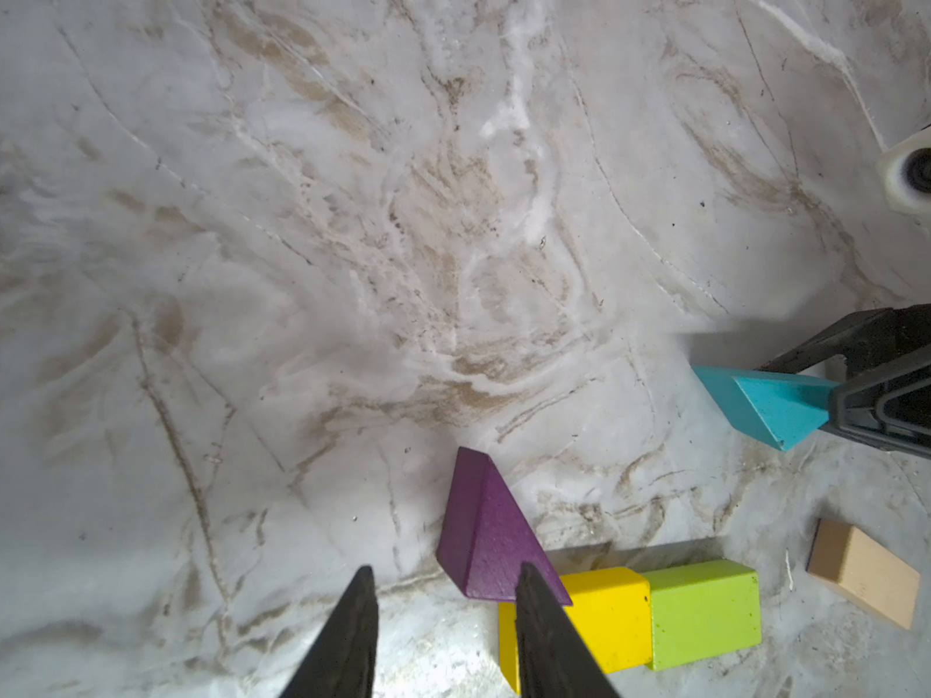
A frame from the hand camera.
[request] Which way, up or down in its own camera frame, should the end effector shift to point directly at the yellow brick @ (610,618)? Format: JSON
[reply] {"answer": "down"}
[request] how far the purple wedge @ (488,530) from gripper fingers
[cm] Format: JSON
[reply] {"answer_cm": 3.1}
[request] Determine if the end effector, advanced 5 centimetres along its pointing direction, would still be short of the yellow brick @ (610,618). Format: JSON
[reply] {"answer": false}
